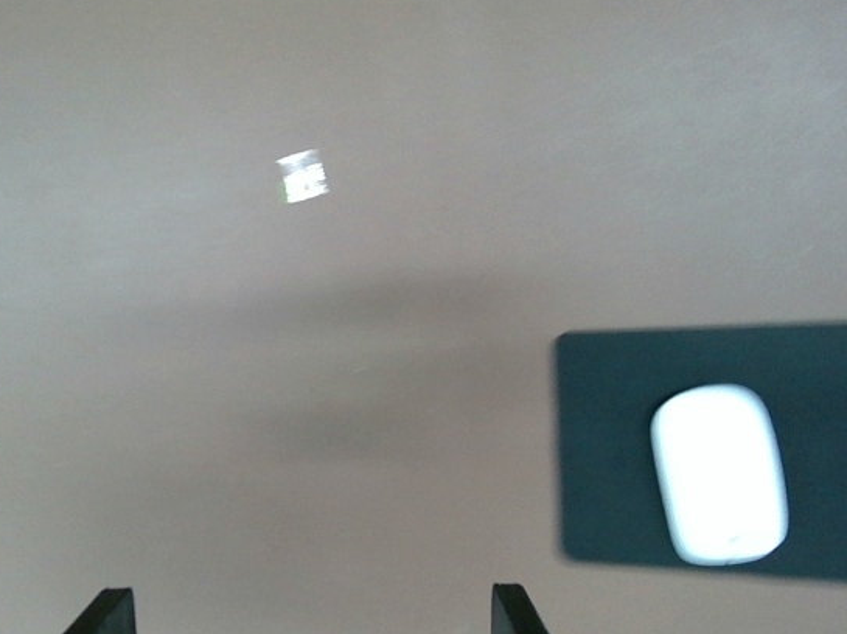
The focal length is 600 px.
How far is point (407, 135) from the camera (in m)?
0.372
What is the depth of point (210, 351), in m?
0.459
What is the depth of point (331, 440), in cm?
44.5
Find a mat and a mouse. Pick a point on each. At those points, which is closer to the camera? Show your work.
Mat: pixel (606, 442), depth ≈ 38.3 cm
Mouse: pixel (720, 473), depth ≈ 34.3 cm
Compare the depths: 34.3 < 38.3
Closer to the camera: mouse
